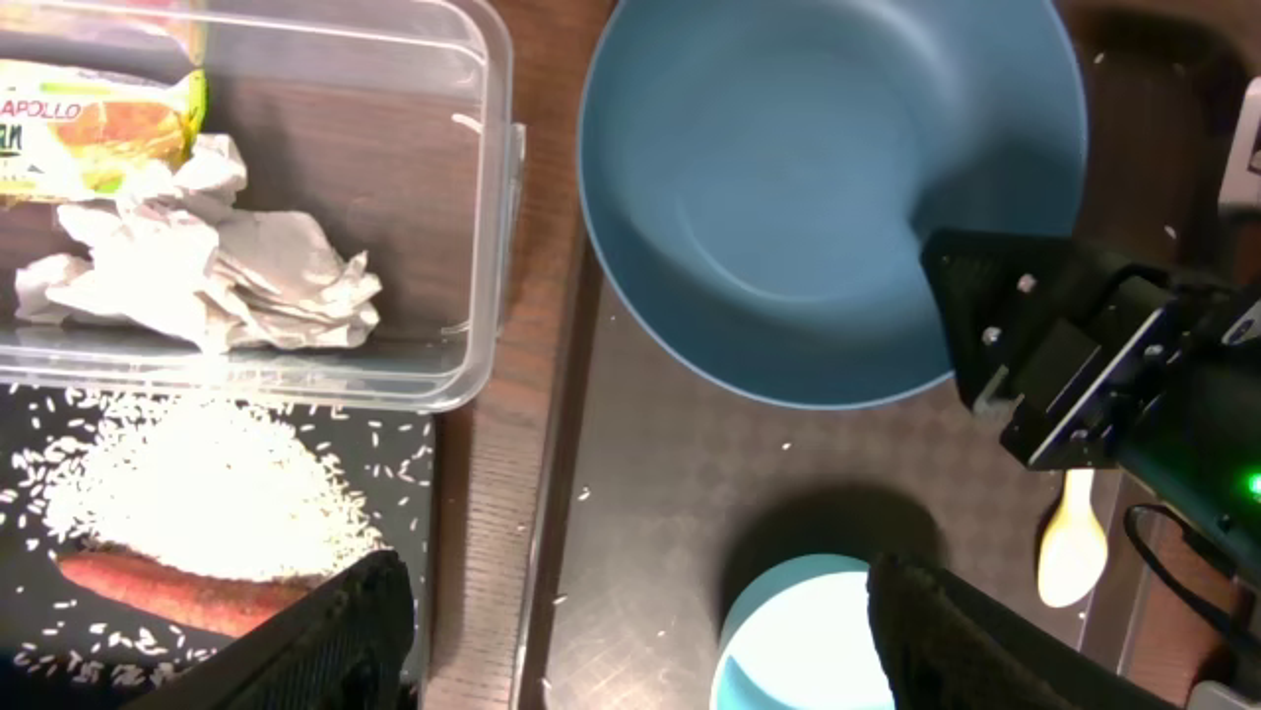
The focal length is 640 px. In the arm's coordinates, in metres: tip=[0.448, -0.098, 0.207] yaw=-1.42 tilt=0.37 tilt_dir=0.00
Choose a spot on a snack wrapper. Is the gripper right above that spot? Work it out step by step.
Snack wrapper: pixel (89, 121)
Spot straight below the gripper: (607, 386)
Offset right in the image: about -0.218 m
Offset up in the image: about 0.114 m
Image right, in the arm's axes = (cos(yaw), sin(yaw)) = (cos(-1.42), sin(-1.42)) = (0.150, -0.989)
Image up, in the arm's axes = (-sin(yaw), cos(yaw)) = (0.989, 0.150)
Move = offset right * image right + offset up * image up = -0.218 * (0.150, -0.989) + 0.114 * (0.989, 0.150) = (0.080, 0.233) m
Goal = tip + move = (0.448, -0.098) + (0.080, 0.233) = (0.528, 0.135) m
Distance to move = sqrt(0.080^2 + 0.233^2) = 0.246 m
Lined up (within 0.02 m)? 0.246 >= 0.02, so no
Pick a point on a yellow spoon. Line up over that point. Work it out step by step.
Yellow spoon: pixel (1074, 541)
Spot straight below the gripper: (607, 386)
Offset right in the image: about 0.233 m
Offset up in the image: about -0.076 m
Image right, in the arm's axes = (cos(yaw), sin(yaw)) = (cos(-1.42), sin(-1.42)) = (0.150, -0.989)
Image up, in the arm's axes = (-sin(yaw), cos(yaw)) = (0.989, 0.150)
Move = offset right * image right + offset up * image up = 0.233 * (0.150, -0.989) + (-0.076) * (0.989, 0.150) = (-0.040, -0.242) m
Goal = tip + move = (0.448, -0.098) + (-0.040, -0.242) = (0.408, -0.340) m
Distance to move = sqrt((-0.040)^2 + (-0.242)^2) = 0.245 m
Lined up to begin with (within 0.02 m)? 0.245 >= 0.02, so no
